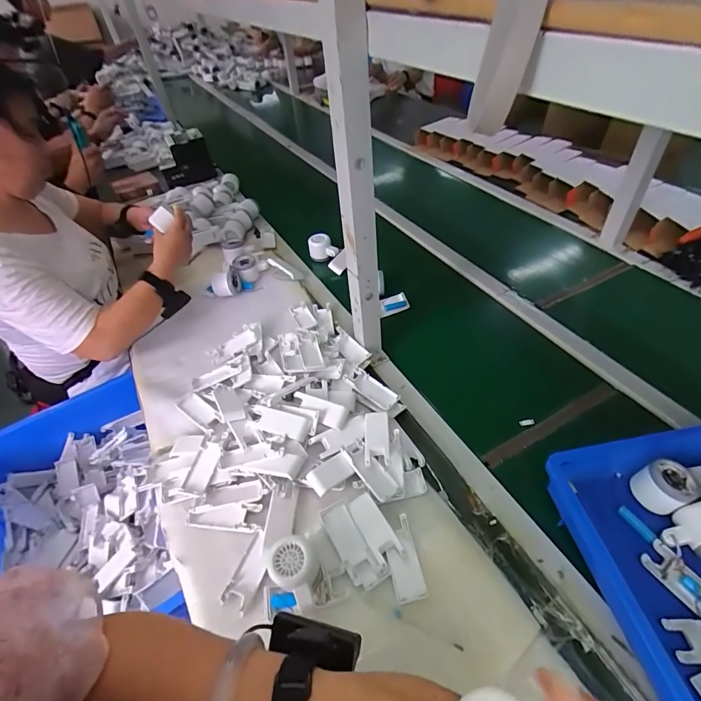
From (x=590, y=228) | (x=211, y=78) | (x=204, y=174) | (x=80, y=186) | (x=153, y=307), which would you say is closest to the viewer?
(x=153, y=307)

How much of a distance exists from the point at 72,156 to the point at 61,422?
2.559ft

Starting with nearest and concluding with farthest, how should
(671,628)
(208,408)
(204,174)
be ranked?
1. (671,628)
2. (208,408)
3. (204,174)

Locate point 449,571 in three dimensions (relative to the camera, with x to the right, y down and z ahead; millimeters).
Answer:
(121, 271, 491)

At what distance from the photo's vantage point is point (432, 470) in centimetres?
62.6

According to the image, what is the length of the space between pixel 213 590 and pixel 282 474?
16.5 cm

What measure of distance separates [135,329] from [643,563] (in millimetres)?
928

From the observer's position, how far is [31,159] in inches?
27.96

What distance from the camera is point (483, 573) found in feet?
1.577

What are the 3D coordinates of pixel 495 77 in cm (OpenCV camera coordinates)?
(10.9, -20.6, 30.2)

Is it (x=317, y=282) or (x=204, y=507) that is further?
(x=317, y=282)

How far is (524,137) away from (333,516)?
1435 mm

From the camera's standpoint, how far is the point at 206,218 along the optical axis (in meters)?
1.151

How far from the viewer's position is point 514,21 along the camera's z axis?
0.955 feet

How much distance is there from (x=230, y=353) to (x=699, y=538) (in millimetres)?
770

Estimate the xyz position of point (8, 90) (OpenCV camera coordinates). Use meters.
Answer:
(-0.564, -0.427, 0.660)

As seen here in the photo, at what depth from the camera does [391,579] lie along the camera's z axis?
0.499 m

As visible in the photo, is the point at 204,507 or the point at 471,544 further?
the point at 204,507

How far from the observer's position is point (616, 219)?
95.8cm

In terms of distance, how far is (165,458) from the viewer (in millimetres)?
659

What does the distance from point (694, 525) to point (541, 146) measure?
1280 mm

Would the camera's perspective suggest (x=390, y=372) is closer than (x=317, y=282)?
Yes

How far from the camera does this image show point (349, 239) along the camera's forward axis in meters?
0.625
